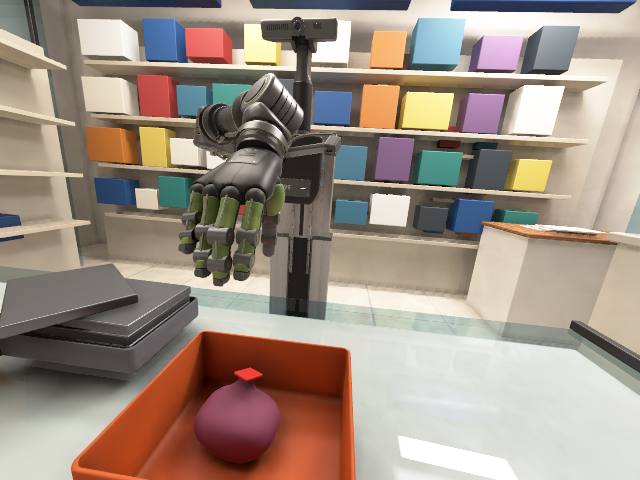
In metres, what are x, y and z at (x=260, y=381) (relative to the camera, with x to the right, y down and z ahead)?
(-0.090, 0.213, 0.359)

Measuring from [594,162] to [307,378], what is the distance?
3838 mm

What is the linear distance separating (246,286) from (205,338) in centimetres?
211.1

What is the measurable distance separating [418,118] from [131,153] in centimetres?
277.9

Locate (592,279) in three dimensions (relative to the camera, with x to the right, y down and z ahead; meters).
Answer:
(1.892, 0.274, 1.659)

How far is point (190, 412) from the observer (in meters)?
0.318

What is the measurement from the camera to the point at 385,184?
2.162m

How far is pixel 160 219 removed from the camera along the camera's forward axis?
2.453 metres

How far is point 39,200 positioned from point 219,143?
2614 mm

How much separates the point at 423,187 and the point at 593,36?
2309mm

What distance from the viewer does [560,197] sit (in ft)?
6.713

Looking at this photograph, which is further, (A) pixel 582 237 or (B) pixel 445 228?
(B) pixel 445 228

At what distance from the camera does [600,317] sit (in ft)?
4.233

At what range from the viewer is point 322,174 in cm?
83.7

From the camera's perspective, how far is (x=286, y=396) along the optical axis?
35.2cm

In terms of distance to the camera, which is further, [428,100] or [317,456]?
[428,100]

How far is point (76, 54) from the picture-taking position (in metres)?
2.831

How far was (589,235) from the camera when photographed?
1726 mm

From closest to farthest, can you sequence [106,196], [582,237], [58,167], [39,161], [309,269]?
1. [309,269]
2. [582,237]
3. [39,161]
4. [58,167]
5. [106,196]

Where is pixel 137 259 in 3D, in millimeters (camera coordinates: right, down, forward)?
(-2157, 230, 2823)

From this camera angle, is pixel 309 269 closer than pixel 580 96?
Yes

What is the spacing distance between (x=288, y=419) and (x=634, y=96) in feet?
13.683

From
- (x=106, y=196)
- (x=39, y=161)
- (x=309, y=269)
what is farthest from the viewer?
(x=106, y=196)
